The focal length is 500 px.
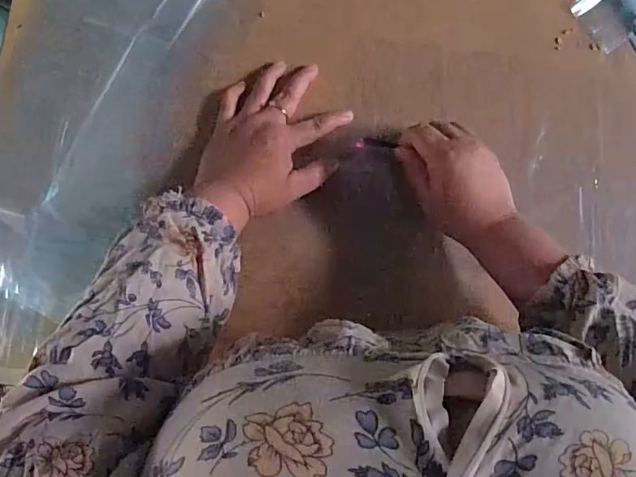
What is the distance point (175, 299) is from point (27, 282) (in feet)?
0.712

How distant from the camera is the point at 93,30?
0.456m

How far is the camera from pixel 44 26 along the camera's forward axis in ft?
1.499

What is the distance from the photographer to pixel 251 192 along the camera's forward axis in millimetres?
400

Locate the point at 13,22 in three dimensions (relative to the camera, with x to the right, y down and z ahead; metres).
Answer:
(-0.351, -0.262, 0.464)

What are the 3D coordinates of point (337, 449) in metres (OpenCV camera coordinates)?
(0.007, 0.078, 0.175)

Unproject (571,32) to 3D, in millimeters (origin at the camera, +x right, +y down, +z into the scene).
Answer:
(265, -229, 454)

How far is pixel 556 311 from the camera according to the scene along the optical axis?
314 mm

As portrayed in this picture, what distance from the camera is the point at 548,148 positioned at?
444mm

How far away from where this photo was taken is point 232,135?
0.416 metres

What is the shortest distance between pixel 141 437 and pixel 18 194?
0.320 metres

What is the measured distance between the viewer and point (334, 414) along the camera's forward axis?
18.9cm

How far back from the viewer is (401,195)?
437 millimetres

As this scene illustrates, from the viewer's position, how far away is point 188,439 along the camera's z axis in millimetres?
194
